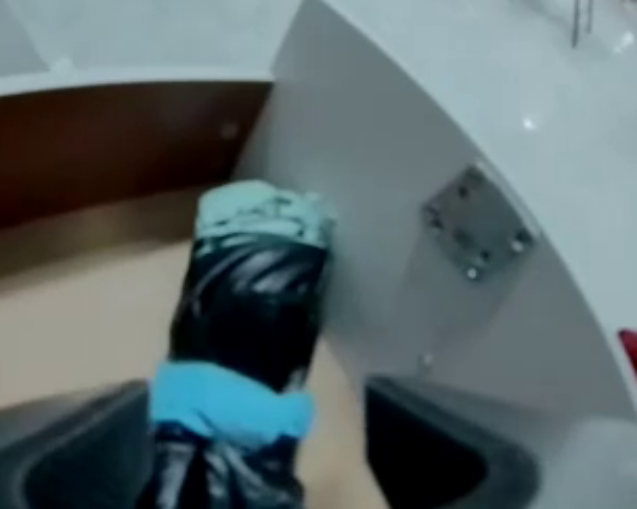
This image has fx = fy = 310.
**Give me the depth of pixel x=474, y=9.
a. 68.9 centimeters
b. 305.9 centimeters
c. 186.1 centimeters
d. 113.2 centimeters**
d

**Give me the depth of pixel x=518, y=399.
a. 1.8 centimeters
b. 12.8 centimeters
c. 6.7 centimeters
d. 3.5 centimeters**
b

**Give me the depth of pixel x=145, y=225.
a. 18.8 centimeters
b. 3.1 centimeters
c. 10.3 centimeters
d. 5.6 centimeters**
a

**Give me the depth of pixel x=218, y=436.
a. 4.9 centimeters
b. 10.4 centimeters**
b

**Give me the depth of pixel x=512, y=17.
a. 57.6 centimeters
b. 117.4 centimeters
c. 13.9 centimeters
d. 28.3 centimeters**
b

